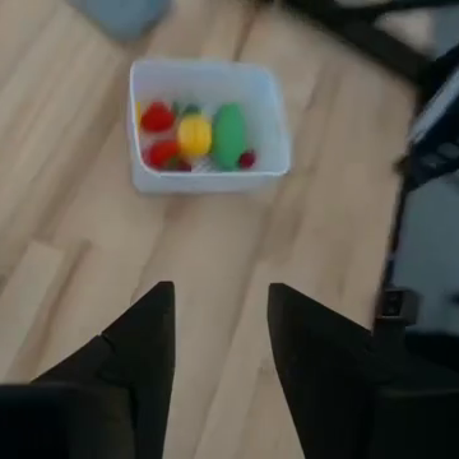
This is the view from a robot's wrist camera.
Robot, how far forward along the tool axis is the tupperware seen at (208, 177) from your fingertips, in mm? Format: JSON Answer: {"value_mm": 388}
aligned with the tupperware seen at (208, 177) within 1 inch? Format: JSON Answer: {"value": false}
